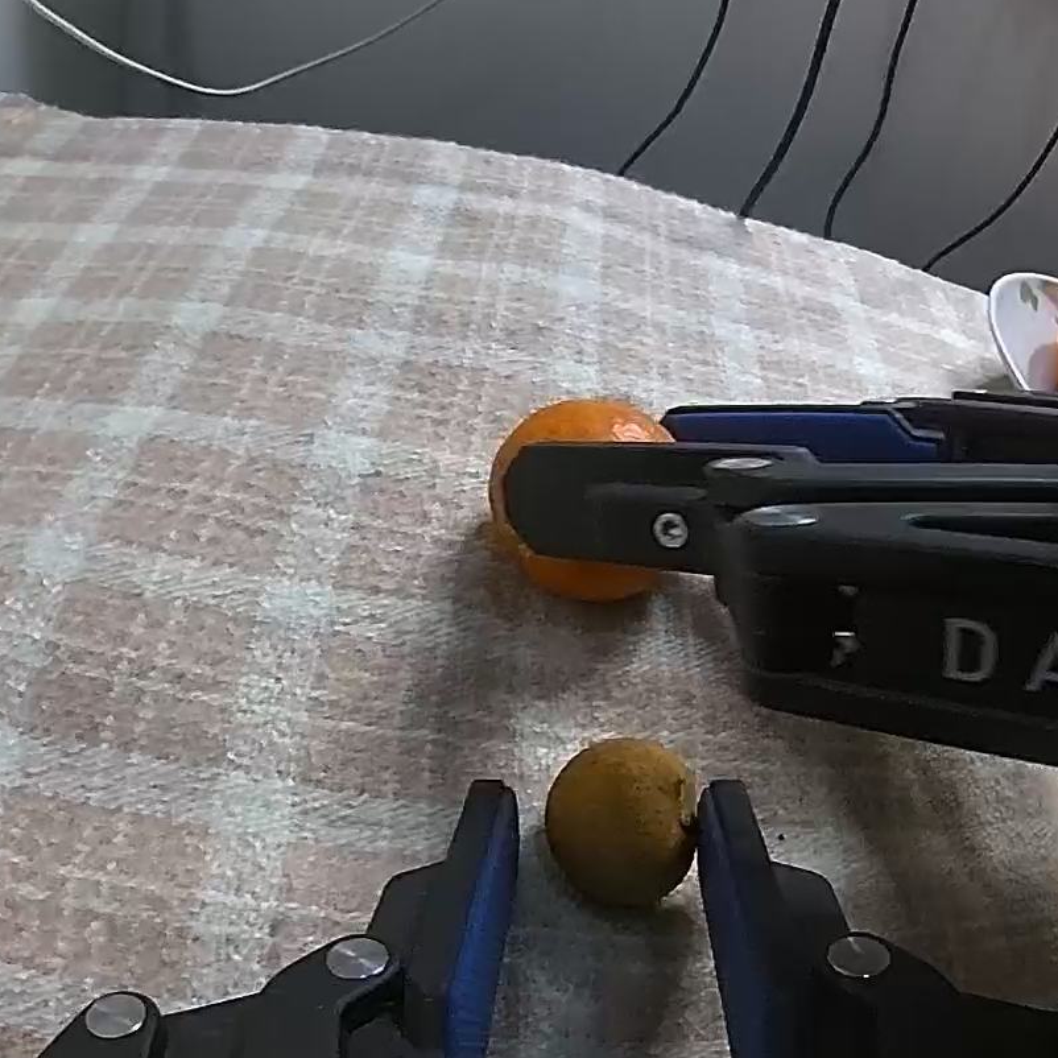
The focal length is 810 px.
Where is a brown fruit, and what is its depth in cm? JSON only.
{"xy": [620, 817], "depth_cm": 11.6}
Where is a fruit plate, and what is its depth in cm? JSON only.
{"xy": [1030, 305], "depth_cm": 25.8}
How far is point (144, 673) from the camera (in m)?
0.121
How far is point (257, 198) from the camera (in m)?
0.208
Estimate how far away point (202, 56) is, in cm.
33.1
